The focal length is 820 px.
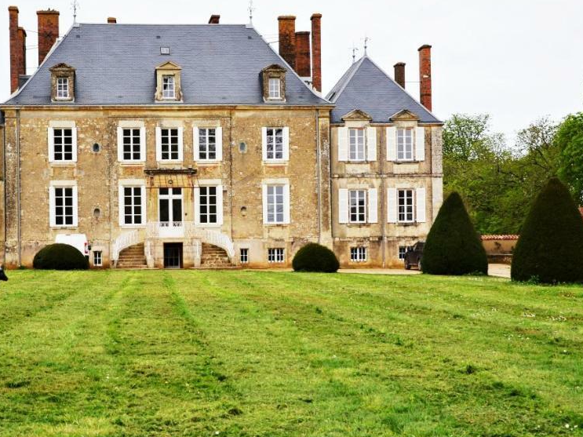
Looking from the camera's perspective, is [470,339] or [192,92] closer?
[470,339]

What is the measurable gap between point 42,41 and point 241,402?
32101 mm

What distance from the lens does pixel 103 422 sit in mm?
6092

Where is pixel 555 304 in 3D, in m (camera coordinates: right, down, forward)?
(4.88, 1.59, 15.50)

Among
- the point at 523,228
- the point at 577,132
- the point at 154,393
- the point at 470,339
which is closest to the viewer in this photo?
the point at 154,393

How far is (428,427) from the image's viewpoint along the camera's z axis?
6.01 metres

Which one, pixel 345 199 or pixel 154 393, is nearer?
pixel 154 393

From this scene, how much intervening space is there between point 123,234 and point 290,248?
277 inches

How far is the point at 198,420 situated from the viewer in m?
6.21

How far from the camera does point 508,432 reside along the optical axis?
595 cm

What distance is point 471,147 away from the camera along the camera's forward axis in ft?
211

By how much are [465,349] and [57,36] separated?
30.7 metres

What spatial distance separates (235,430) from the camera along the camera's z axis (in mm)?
5894

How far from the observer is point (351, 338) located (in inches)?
426

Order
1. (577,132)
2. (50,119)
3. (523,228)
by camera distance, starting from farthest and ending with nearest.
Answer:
(577,132)
(50,119)
(523,228)

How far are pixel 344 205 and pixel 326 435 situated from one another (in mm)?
29802

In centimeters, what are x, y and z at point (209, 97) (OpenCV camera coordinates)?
(-349, -511, 3443)

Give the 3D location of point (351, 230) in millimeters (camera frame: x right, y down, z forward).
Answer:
(2563, 513, 35545)

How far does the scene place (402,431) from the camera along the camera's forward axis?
5.93 metres

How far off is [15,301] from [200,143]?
776 inches

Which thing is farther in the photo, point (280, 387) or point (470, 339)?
point (470, 339)

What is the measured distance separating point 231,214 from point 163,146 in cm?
404

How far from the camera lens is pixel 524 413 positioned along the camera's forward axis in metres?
6.54
